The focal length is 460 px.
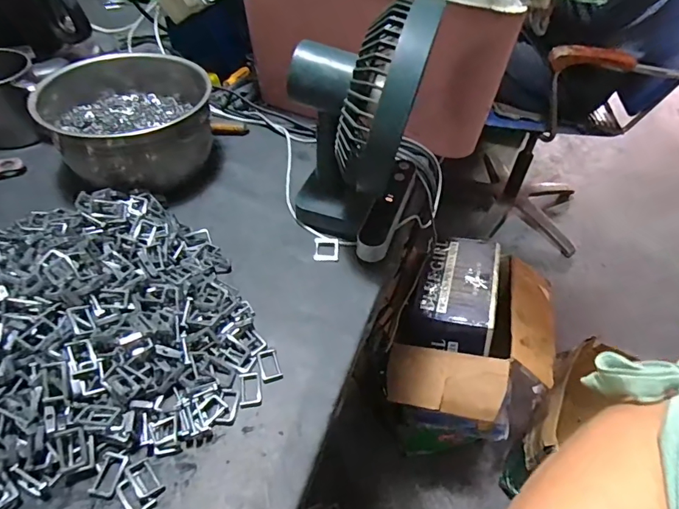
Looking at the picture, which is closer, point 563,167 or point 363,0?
point 363,0

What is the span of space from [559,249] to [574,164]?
486 mm

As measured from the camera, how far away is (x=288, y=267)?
440mm

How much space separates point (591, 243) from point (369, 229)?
1.259 m

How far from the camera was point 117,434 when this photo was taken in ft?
1.030

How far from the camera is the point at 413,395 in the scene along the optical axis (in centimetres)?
74.7

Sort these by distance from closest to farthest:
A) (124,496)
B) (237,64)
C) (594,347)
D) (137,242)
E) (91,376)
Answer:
(124,496) → (91,376) → (137,242) → (237,64) → (594,347)

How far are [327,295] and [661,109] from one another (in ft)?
7.797

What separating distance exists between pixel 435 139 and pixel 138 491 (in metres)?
0.461

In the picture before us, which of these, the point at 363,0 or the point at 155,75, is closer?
the point at 363,0

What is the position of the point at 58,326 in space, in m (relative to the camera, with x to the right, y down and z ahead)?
(-0.206, 0.053, 0.346)

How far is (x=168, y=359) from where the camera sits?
0.349m

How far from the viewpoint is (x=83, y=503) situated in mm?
298

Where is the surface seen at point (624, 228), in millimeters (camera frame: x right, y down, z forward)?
(1001, -93, 1553)

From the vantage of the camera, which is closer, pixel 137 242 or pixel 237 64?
pixel 137 242

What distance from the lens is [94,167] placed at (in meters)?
0.467

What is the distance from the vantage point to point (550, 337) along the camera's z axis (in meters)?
0.827

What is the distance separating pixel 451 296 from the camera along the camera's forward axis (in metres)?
0.795

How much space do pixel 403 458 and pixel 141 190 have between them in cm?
85.4

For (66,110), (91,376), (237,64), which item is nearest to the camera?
(91,376)

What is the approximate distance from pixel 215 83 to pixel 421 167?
0.303 metres

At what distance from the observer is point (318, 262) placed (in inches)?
17.40

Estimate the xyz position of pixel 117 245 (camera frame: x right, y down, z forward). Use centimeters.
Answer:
(-19.2, -0.8, 40.6)
